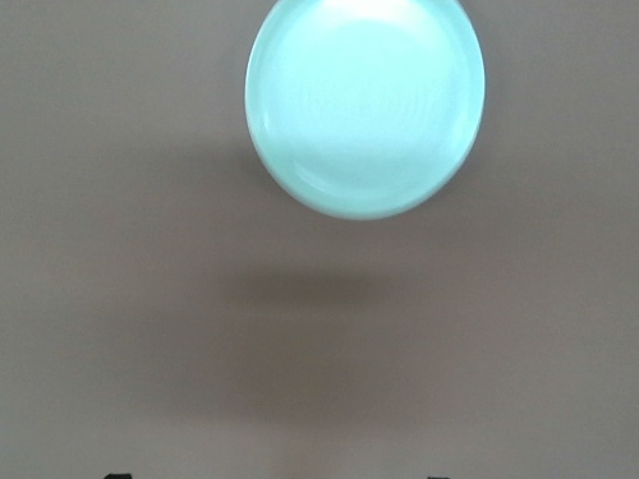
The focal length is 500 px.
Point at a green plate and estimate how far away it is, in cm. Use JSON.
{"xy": [366, 101], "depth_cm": 39.3}
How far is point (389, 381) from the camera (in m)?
0.516
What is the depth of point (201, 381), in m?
0.523
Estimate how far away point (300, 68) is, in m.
0.384
